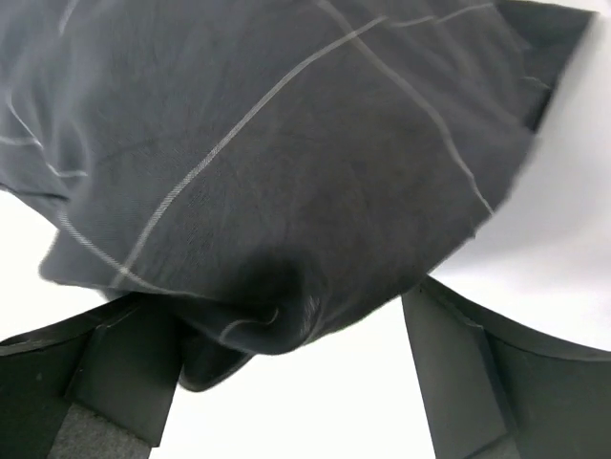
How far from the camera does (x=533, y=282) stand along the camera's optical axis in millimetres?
299

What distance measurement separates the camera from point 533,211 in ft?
0.99

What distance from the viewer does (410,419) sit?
1.101ft

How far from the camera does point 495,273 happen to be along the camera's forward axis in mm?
312

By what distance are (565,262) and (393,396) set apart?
0.609ft

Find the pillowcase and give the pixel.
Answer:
[286, 192]

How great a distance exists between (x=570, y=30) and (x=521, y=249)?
6.63 inches

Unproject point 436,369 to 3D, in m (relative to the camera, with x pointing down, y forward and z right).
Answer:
(0.042, 0.109, 0.036)

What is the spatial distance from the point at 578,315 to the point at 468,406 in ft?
0.85

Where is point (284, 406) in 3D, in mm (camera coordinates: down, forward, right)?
(189, 393, -32)

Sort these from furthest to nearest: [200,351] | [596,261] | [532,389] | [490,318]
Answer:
1. [596,261]
2. [200,351]
3. [490,318]
4. [532,389]

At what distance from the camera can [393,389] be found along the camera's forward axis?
34.4 centimetres

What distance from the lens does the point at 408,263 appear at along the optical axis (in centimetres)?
14.0

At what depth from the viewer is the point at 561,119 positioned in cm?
29.7

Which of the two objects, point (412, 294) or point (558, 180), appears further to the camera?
point (558, 180)

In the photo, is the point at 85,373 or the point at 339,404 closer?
the point at 85,373

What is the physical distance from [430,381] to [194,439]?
426 millimetres

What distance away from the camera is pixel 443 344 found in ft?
0.34
